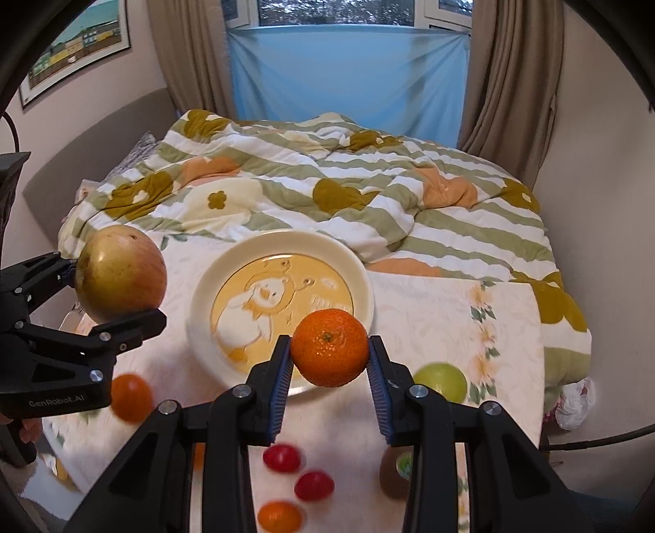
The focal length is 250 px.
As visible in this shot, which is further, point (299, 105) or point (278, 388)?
point (299, 105)

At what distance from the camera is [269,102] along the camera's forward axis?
1.215 meters

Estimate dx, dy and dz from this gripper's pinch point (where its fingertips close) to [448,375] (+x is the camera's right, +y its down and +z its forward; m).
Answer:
(0.100, 0.044, 0.054)

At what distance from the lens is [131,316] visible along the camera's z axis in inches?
4.36

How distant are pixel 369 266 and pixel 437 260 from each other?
16.3cm

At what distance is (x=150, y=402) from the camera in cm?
19.2

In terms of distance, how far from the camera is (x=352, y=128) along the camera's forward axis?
3.233 feet

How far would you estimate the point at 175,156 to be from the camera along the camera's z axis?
0.858 metres

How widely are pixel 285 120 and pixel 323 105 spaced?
266 millimetres

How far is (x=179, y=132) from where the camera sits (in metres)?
0.843

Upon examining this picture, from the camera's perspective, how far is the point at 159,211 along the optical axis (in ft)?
2.453

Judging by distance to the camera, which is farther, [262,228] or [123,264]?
[262,228]

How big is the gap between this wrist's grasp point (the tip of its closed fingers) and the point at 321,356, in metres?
0.030

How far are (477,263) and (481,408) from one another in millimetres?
536

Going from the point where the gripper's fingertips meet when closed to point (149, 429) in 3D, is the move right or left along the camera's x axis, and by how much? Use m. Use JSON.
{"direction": "left", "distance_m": 0.053}

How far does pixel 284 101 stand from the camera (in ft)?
3.912

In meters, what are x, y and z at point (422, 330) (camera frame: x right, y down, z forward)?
(0.103, 0.055, 0.259)

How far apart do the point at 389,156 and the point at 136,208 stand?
1004mm

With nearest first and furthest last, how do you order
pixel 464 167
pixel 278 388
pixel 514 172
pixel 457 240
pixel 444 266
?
1. pixel 278 388
2. pixel 444 266
3. pixel 457 240
4. pixel 464 167
5. pixel 514 172

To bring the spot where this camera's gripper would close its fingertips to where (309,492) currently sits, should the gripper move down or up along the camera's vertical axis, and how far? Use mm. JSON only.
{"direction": "down", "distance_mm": 135}

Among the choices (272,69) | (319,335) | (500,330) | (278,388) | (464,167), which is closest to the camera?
(278,388)

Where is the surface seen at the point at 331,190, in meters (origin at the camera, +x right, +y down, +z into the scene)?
(0.009, -0.244, 0.657)

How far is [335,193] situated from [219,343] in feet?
1.717

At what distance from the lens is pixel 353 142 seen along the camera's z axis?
0.923m

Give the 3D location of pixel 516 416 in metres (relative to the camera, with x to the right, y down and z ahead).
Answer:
(0.201, 0.145, 0.182)

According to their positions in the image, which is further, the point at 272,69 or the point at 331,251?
the point at 272,69

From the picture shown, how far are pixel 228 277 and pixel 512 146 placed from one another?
137.6 cm
